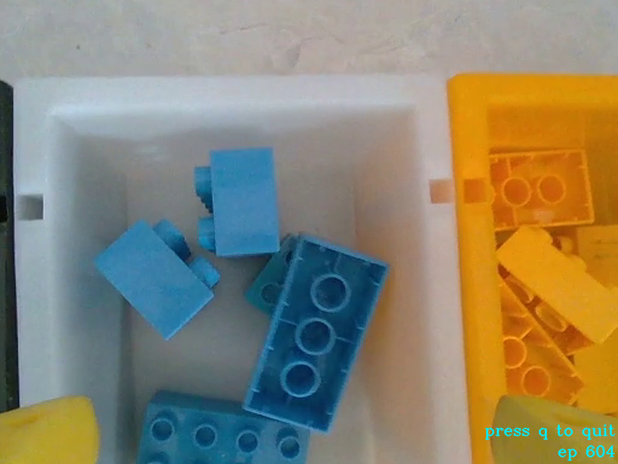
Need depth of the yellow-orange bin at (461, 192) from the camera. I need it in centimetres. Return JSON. {"result_cm": 14.0}
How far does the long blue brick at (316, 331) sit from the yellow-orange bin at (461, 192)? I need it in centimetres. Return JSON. {"result_cm": 6.4}
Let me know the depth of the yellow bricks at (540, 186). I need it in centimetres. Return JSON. {"result_cm": 18.7}
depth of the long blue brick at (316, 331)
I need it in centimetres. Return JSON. {"result_cm": 15.7}
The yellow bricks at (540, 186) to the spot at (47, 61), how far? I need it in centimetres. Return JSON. {"result_cm": 21.0}
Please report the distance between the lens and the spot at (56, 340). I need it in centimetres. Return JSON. {"result_cm": 12.7}
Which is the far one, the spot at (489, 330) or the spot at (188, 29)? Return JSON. {"result": "spot at (188, 29)"}
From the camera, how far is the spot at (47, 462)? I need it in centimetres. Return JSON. {"result_cm": 7.3}
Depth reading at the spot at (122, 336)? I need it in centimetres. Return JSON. {"result_cm": 18.2}
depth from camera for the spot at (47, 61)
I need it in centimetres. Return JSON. {"result_cm": 19.9}
